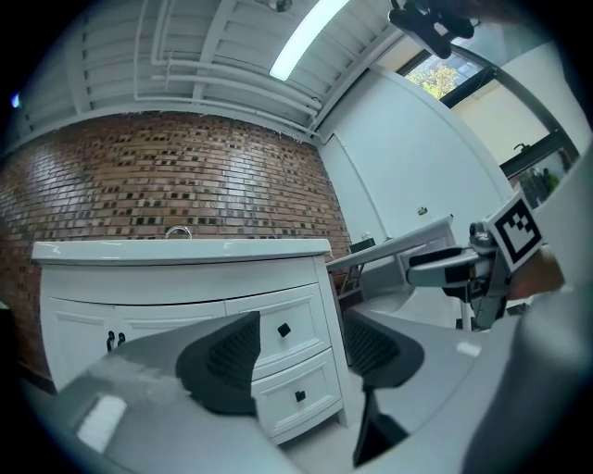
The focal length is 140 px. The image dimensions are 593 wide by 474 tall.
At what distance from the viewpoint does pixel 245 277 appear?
0.356 m

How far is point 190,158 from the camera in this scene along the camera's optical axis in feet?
2.792

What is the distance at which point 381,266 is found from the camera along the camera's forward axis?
43.21 inches

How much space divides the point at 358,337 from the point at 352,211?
4.668ft

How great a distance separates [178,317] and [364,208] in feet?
4.750

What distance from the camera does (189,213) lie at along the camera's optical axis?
737mm

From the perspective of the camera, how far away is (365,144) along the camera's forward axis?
3.984ft

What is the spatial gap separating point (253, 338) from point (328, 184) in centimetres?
167.1

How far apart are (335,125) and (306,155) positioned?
59.2cm

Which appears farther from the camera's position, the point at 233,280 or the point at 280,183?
the point at 280,183

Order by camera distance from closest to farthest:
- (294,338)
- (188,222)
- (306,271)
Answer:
1. (294,338)
2. (306,271)
3. (188,222)

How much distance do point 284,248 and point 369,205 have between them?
3.691ft

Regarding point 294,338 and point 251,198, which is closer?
point 294,338

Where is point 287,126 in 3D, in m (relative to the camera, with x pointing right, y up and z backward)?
(-0.156, 1.569, -1.649)

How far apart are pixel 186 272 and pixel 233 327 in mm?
311

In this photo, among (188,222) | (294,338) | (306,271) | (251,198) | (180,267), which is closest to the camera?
(180,267)

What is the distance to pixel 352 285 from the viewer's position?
102.2cm

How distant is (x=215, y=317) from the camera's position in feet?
0.921

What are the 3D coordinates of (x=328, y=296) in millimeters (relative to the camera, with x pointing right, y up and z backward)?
(102, -202, -454)

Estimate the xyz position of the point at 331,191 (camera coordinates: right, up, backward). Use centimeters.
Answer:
(37.0, 53.9, -153.2)

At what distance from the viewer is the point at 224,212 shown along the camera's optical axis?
85.5 centimetres

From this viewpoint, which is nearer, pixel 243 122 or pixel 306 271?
pixel 306 271

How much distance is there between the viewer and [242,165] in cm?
106.5
